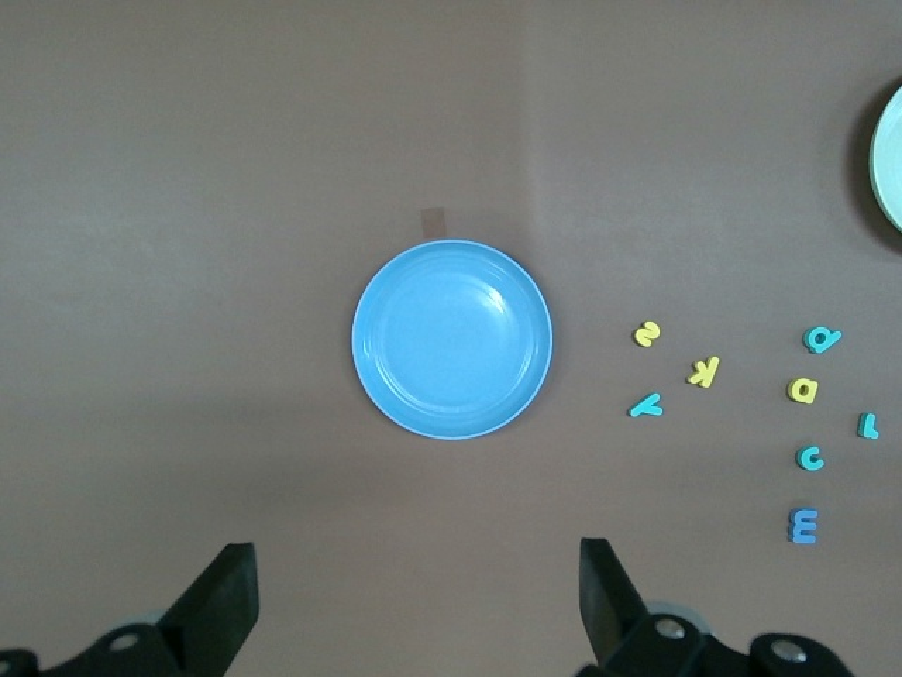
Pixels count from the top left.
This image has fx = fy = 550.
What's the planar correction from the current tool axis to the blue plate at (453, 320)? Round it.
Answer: Move the gripper 1cm to the right and 5cm up.
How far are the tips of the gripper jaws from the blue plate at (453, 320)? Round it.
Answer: Around 40cm to the blue plate at (453, 320).
